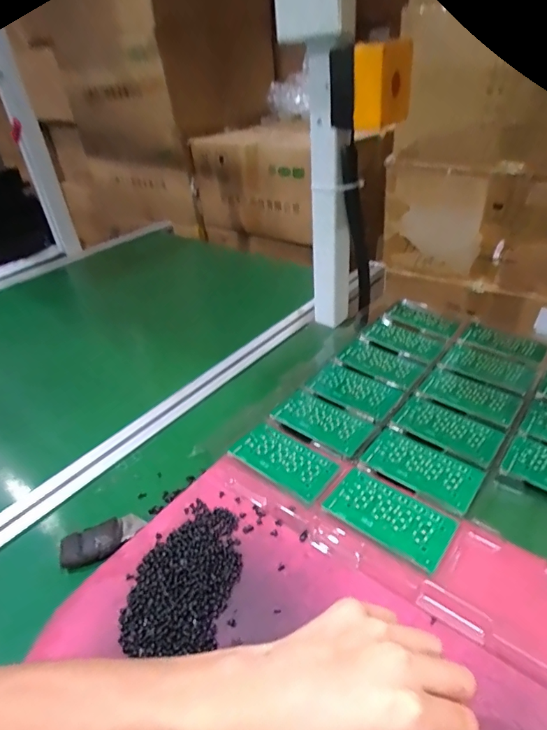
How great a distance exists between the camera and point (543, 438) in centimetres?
45.4

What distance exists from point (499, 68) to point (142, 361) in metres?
1.03

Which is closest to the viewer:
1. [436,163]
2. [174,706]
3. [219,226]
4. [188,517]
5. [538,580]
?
[174,706]

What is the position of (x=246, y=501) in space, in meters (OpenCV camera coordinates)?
(-0.025, 0.132, 0.421)

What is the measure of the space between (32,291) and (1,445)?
35.7 cm

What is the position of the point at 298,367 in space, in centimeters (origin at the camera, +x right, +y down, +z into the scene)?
(3.3, 0.4, 58.1)

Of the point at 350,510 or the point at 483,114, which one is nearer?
the point at 350,510

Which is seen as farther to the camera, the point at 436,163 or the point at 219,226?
the point at 219,226

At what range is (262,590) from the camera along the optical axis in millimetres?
351

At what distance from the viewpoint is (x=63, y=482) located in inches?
18.84

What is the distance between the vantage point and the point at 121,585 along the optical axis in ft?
1.19

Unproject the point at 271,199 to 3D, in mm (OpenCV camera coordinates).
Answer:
(-5, -465, 1255)

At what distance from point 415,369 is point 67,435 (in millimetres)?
913

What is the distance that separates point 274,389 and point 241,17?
1211 millimetres

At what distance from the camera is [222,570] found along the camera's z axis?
1.199ft

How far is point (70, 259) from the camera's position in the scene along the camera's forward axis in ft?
3.39

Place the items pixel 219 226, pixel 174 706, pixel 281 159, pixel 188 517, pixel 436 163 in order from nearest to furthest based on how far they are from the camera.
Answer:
pixel 174 706
pixel 188 517
pixel 436 163
pixel 281 159
pixel 219 226

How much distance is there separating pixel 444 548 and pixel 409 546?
0.03 m

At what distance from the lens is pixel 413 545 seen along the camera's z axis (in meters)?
0.36

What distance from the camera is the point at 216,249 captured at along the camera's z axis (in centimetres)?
123.9

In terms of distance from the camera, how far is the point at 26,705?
9.82 inches

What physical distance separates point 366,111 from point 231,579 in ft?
1.57

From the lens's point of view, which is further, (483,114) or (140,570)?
(483,114)
